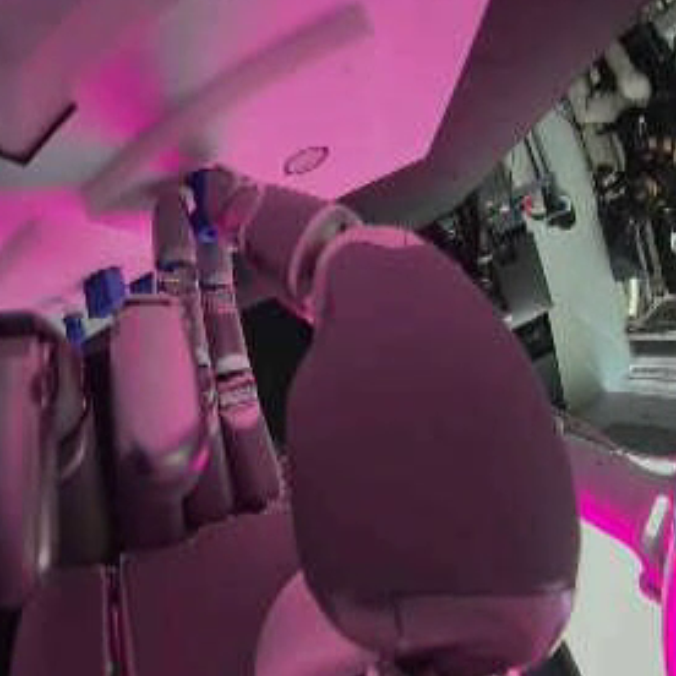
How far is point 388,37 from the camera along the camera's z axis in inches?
3.75

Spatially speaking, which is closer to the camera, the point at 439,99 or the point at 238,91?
the point at 238,91

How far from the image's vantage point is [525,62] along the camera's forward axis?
0.148 m

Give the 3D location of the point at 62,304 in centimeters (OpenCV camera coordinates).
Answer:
(-16.4, -1.4, 15.3)

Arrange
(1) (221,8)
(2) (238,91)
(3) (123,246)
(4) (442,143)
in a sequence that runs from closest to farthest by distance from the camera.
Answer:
(1) (221,8) → (2) (238,91) → (3) (123,246) → (4) (442,143)

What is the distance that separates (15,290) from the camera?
0.366 ft

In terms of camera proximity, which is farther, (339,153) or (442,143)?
(442,143)

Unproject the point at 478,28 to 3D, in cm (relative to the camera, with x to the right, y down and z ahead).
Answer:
(6.2, -9.9, 10.7)

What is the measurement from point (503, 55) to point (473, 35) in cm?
3.7

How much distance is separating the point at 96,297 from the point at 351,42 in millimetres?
150

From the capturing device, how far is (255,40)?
0.072 metres

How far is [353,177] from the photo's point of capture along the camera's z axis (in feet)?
0.705

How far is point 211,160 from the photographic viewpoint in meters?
0.109

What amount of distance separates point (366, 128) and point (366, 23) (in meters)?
0.070

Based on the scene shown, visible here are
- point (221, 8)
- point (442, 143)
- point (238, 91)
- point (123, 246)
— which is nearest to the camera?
point (221, 8)

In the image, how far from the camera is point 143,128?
0.261 feet

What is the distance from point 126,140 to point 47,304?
12.3 cm

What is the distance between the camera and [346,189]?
230 millimetres

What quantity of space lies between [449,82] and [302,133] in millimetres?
81

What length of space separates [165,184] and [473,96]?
0.569ft

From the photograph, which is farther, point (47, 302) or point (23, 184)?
point (47, 302)

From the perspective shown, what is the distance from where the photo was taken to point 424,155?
0.236m

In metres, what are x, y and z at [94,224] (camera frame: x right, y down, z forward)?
(-0.097, -0.037, 0.106)
